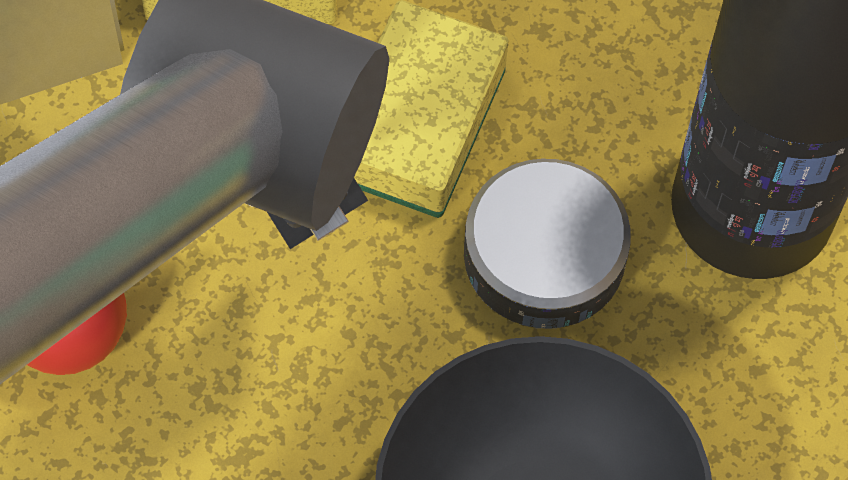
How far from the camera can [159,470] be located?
1125mm

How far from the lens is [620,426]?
3.669 ft

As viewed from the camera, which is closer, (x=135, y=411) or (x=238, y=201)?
(x=238, y=201)

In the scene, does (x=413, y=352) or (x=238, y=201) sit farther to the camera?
(x=413, y=352)

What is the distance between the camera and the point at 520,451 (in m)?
1.128

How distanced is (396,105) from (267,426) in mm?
181

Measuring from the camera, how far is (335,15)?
1.228 metres

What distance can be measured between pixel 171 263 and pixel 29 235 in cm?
49.2

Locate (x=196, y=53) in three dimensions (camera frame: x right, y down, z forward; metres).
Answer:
(-0.083, -0.068, 0.819)

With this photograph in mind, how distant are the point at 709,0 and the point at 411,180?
8.41 inches

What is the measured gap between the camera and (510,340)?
1104 mm

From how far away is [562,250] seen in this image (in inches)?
44.95

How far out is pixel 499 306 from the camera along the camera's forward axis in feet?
3.774

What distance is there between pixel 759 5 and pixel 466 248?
245mm

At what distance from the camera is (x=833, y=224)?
1.155 m

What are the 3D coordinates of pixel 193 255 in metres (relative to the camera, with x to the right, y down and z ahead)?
(-0.121, 0.008, 1.175)
